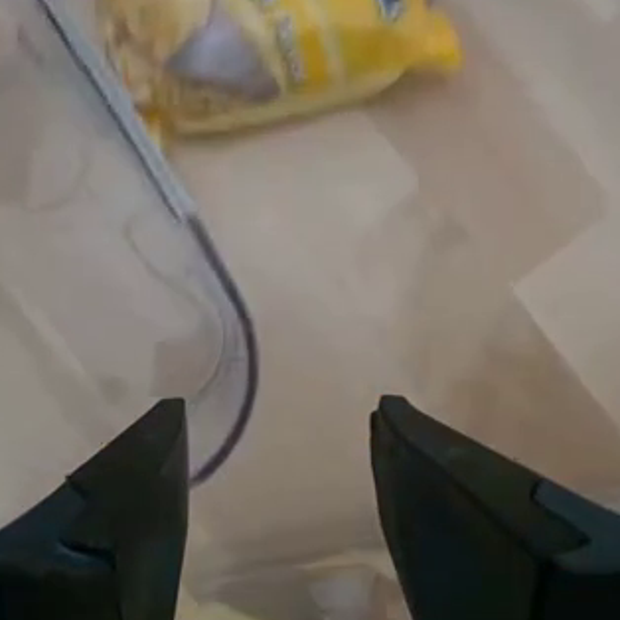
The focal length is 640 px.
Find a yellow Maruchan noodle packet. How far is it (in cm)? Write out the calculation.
Location: (243, 48)
Opposite edges: (107, 52), (461, 52)
Size in pixels = 461 - 107 = 354 px
Actual size ~ 11.7 cm
Depth = focal length * actual size / size in pixels = 640 * 11.7 / 354 = 21.2 cm
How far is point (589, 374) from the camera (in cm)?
22.6
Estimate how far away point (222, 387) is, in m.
0.238
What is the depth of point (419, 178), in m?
0.232
